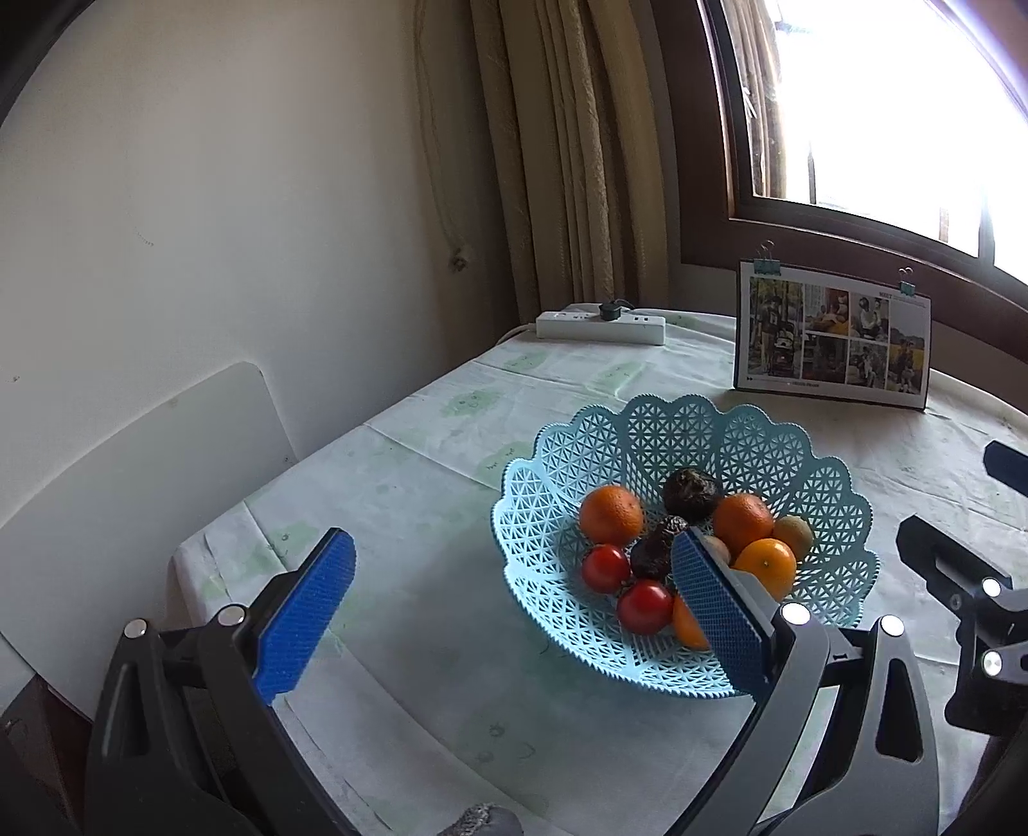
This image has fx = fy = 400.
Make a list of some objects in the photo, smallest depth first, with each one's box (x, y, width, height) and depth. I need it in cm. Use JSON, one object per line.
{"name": "orange fruit", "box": [672, 595, 38, 56], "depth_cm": 15.1}
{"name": "orange fruit", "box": [733, 538, 64, 64], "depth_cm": 15.2}
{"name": "red tomato", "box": [616, 580, 57, 55], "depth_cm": 16.6}
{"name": "orange fruit", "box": [772, 516, 42, 47], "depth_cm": 17.2}
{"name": "orange fruit", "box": [713, 493, 61, 63], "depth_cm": 19.2}
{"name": "red tomato", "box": [581, 545, 50, 49], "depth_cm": 19.3}
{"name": "orange fruit", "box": [578, 485, 67, 62], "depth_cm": 21.2}
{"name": "light blue plastic basket", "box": [492, 395, 387, 303], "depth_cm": 21.6}
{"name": "binder clip", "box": [754, 241, 27, 35], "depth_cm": 33.6}
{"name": "white power strip", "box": [536, 311, 130, 34], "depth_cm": 51.3}
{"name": "beige curtain", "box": [470, 0, 198, 322], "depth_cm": 56.8}

